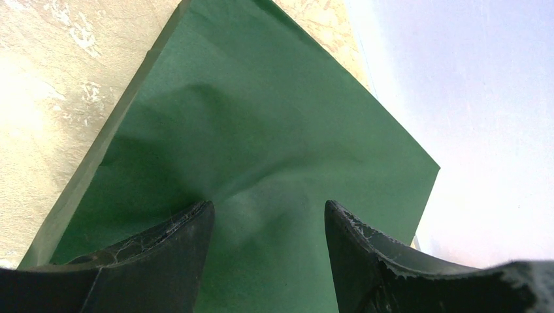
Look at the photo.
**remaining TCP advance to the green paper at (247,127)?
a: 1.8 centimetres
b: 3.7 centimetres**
b

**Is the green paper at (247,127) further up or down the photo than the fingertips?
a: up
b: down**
a

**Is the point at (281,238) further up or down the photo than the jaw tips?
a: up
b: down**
b

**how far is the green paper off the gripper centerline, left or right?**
Left: 1.1 centimetres

